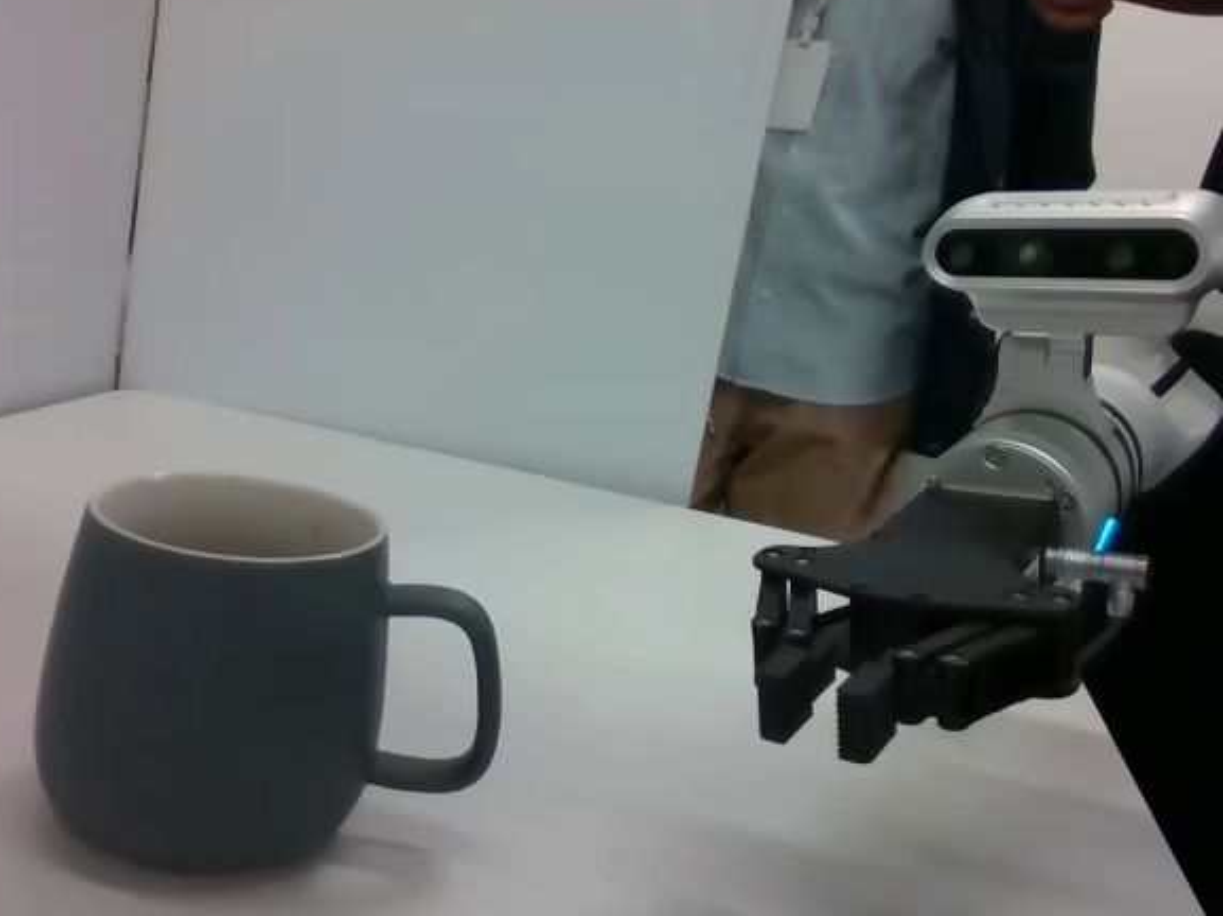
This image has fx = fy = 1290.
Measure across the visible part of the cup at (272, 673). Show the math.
Real size ≈ 11.7 cm
Edge pixels: (250, 872), (293, 485)
Size in pixels = √((293 − 250)² + (872 − 485)²) = 389 px
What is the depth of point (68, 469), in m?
0.702
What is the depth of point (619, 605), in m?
0.640
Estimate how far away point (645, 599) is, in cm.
65.8
